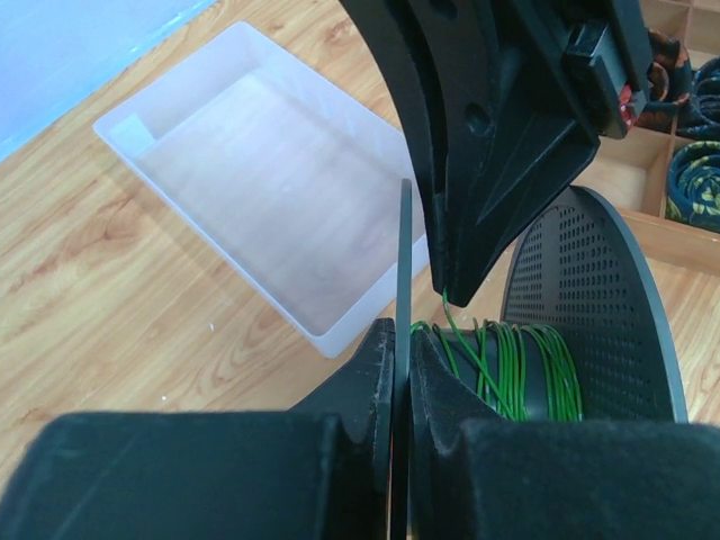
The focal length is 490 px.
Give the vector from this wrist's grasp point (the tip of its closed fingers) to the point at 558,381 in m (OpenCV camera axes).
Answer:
(0.054, 0.018, 0.009)

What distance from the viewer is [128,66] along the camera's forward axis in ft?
1.797

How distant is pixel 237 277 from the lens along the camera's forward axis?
42.7 centimetres

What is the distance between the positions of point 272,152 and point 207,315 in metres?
0.168

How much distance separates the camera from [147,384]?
0.397 m

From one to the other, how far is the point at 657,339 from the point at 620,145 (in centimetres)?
35.7

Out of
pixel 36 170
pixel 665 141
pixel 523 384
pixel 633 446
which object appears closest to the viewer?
pixel 633 446

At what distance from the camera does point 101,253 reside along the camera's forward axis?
0.452 m

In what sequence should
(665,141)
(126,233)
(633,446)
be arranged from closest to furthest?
1. (633,446)
2. (665,141)
3. (126,233)

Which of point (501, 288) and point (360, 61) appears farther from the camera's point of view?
point (360, 61)

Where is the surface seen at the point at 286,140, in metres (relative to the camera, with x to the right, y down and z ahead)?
(-0.070, -0.126, 0.482)

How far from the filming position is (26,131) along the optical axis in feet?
1.696

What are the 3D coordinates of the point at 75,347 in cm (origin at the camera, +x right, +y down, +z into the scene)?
(-23.1, 6.3, 41.7)

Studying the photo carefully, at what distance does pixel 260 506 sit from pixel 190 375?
15.43 inches

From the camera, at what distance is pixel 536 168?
16.9 centimetres

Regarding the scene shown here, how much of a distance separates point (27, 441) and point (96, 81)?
363 mm

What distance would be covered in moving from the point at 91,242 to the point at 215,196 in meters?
0.116

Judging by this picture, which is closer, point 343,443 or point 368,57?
point 343,443

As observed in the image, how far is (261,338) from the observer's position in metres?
0.401

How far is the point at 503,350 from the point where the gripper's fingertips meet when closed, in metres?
0.042

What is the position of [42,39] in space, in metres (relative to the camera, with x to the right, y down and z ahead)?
(-0.299, -0.217, 0.485)

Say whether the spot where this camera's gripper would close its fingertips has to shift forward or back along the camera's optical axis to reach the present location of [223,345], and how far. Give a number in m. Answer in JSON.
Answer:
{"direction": "forward", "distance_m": 0.254}

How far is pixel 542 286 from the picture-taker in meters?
0.194

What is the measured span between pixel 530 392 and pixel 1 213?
20.34 inches

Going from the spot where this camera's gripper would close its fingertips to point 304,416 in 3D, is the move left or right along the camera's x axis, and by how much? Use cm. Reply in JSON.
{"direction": "left", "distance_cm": 1.7}

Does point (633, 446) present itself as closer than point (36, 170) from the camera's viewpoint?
Yes

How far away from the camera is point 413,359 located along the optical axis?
111 millimetres
